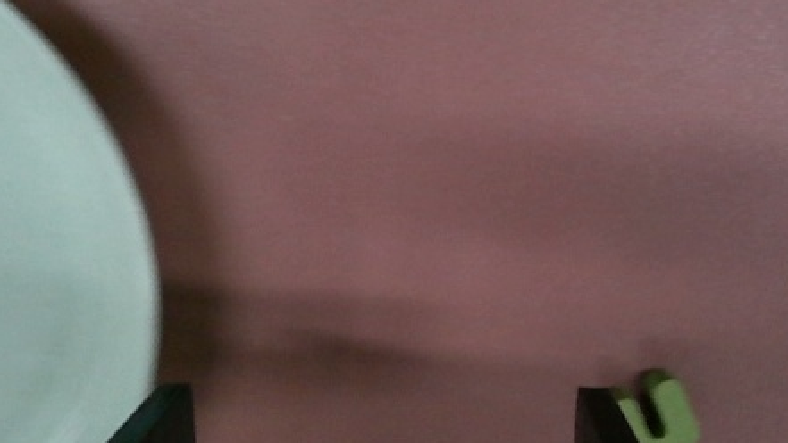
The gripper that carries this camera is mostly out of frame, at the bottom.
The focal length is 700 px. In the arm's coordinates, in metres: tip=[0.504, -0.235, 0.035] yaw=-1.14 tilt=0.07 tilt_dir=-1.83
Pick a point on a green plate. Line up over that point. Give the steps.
Green plate: at (2, 267)
Spot straight below the gripper: (385, 357)
Error right in the picture ~ -0.106 m
Error up in the picture ~ 0.032 m
Picture right, in the arm's axes = (cos(yaw), sin(yaw)) = (cos(-1.14), sin(-1.14)) = (0.418, -0.909)
Picture up, in the arm's axes = (-sin(yaw), cos(yaw)) = (0.909, 0.418)
Move = error right * picture right + error up * picture up = -0.106 * (0.418, -0.909) + 0.032 * (0.909, 0.418) = (-0.015, 0.110) m
Goal = tip + move = (0.504, -0.235) + (-0.015, 0.110) = (0.489, -0.125) m
Distance to move = sqrt((-0.015)**2 + 0.110**2) = 0.111 m
Lined up already (within 0.02 m)? 0.111 >= 0.02, so no
